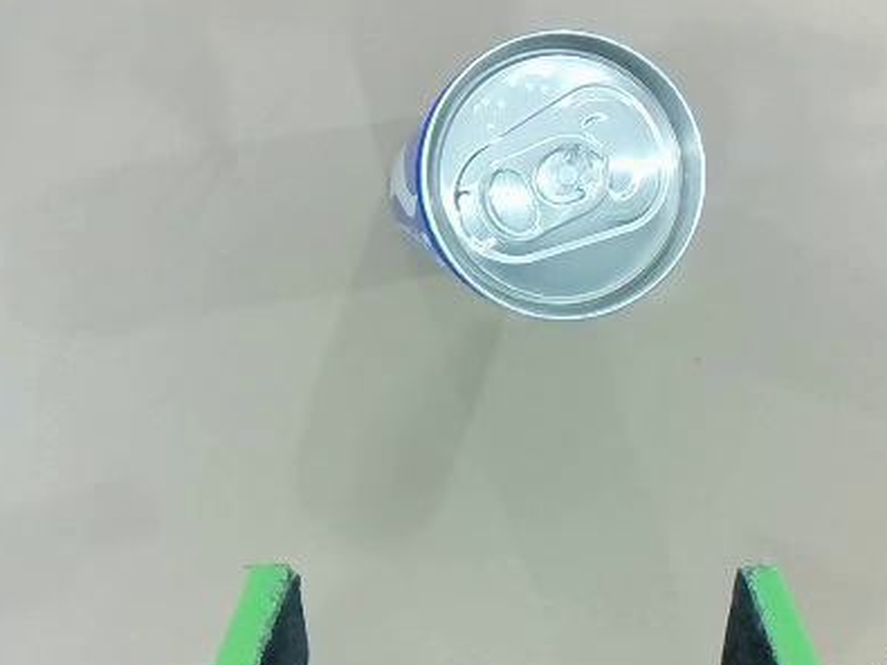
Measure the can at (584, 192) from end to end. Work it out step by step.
True span ≈ 5.3 cm
Edge pixels: (445, 88), (677, 262)
Apparent span = √((677 - 445)² + (262 - 88)²) = 290 px
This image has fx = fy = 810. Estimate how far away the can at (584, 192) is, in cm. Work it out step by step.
Depth = focal length · true span / apparent span = 810 · 5.3 / 290 = 14.8 cm
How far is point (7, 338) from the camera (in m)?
0.239
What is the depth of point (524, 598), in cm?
30.2
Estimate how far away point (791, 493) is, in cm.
31.6
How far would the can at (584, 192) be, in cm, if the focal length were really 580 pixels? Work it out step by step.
Depth = focal length · true span / apparent span = 580 · 5.3 / 290 = 10.6 cm
